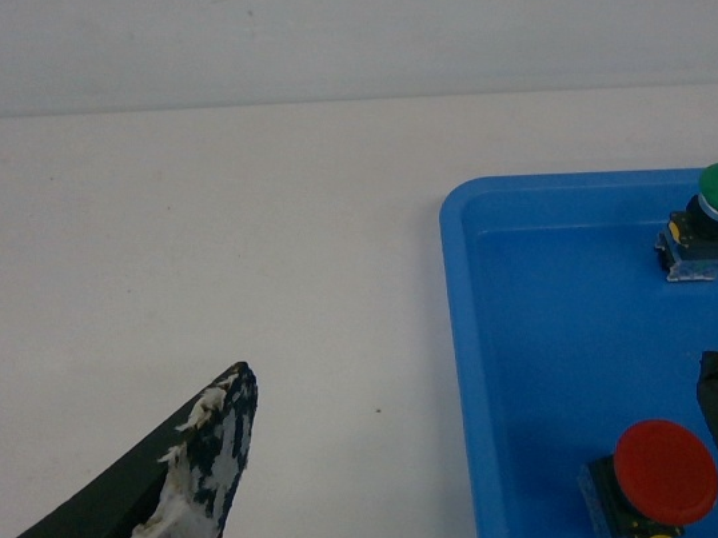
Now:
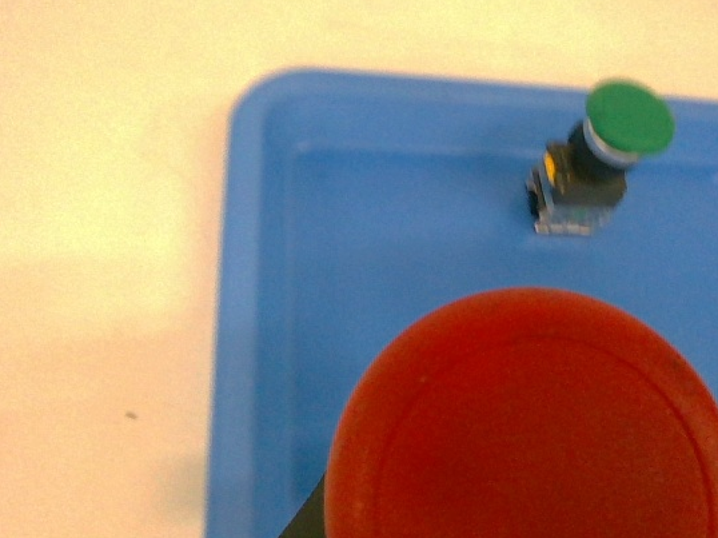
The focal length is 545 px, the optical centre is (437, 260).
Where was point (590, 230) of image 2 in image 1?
[713, 277]
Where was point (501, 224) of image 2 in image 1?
[638, 278]
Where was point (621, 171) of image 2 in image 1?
out of view
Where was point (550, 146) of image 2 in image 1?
[673, 216]
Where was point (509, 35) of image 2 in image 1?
[628, 133]
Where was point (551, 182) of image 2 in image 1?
[677, 243]
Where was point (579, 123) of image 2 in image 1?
[695, 197]
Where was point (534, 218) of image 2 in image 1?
[665, 271]
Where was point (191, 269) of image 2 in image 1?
[416, 316]
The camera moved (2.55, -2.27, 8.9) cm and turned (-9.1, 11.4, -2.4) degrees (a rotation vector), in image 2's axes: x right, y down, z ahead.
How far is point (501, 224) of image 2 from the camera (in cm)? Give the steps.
In image 1: (638, 278)
Lens distortion: small
Corrected for the turn = (638, 278) rotated by (9.1, -11.4, 2.4) degrees = (523, 198)
Shift in y = 198 − 224 = -26 px
Pixels from centre = 198 − 260 = -62 px
Depth = (focal length × move down − pixels from centre × move ahead) / shift = (545 × (-2.27) − (-62) × 8.9) / (-26) = (-1237.15 − (-551.8)) / (-26) = -685.35 / (-26) = 26.4 cm
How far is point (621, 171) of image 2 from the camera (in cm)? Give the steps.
In image 1: out of view, so can't triangulate
Estimated depth ≈ 23.0 cm
